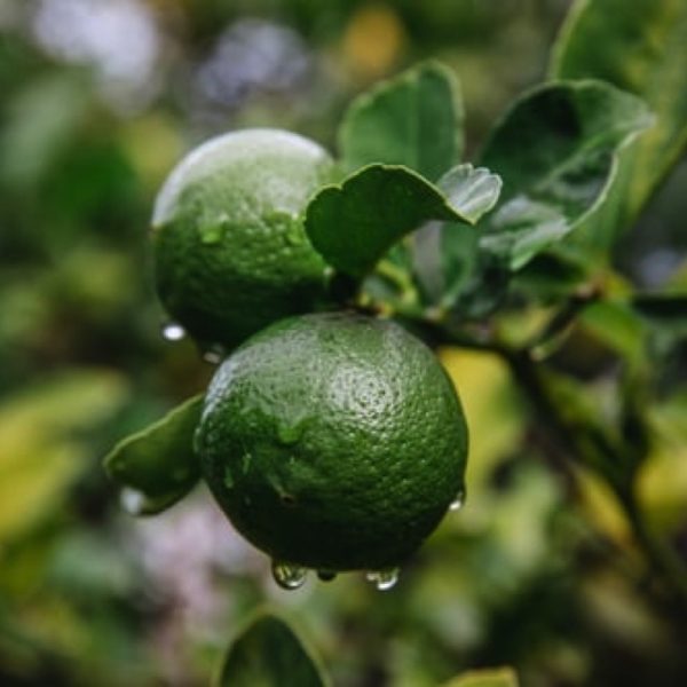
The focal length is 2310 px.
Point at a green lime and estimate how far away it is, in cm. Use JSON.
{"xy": [333, 443], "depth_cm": 42.9}
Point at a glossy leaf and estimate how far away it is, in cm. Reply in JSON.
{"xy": [391, 211], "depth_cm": 44.1}
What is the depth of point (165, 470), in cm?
47.5
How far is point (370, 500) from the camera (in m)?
0.431
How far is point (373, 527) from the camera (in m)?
0.433
